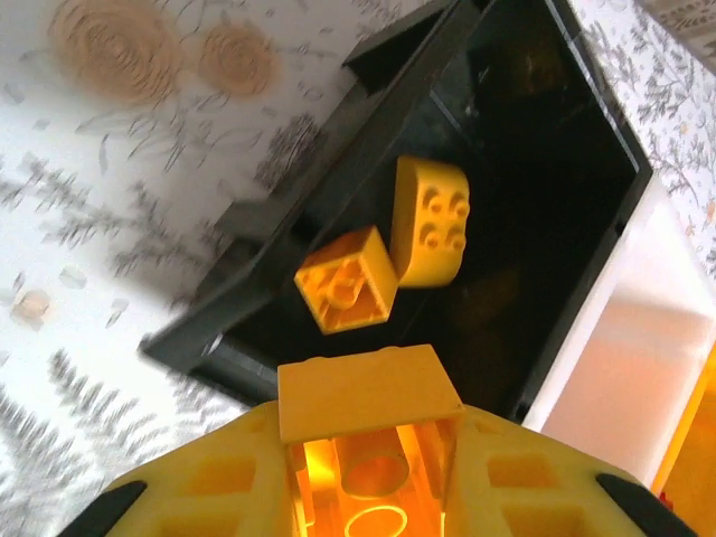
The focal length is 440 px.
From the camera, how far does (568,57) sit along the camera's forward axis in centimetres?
16.3

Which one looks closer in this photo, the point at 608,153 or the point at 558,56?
the point at 558,56

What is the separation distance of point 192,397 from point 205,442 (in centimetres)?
11.5

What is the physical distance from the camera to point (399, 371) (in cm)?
8.4

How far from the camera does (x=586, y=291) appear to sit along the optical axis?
0.586 feet

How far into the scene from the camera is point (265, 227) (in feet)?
0.39

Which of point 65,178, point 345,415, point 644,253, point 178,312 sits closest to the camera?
point 345,415

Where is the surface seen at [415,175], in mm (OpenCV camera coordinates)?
(24, -43, 199)

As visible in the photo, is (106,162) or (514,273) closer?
(106,162)

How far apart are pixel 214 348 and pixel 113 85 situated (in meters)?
0.10

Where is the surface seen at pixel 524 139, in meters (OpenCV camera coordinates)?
(0.079, -0.063, 0.212)

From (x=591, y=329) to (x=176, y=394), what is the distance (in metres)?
0.17

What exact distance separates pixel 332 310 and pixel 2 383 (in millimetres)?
119

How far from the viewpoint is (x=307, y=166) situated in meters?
0.19

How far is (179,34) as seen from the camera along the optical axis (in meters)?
0.16

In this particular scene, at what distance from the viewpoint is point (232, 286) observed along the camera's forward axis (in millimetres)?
112

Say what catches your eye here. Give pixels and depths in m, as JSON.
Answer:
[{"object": "orange-yellow lego", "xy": [369, 394], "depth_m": 0.078}, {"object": "black container", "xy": [280, 212], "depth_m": 0.119}]

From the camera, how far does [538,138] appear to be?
8.11 inches
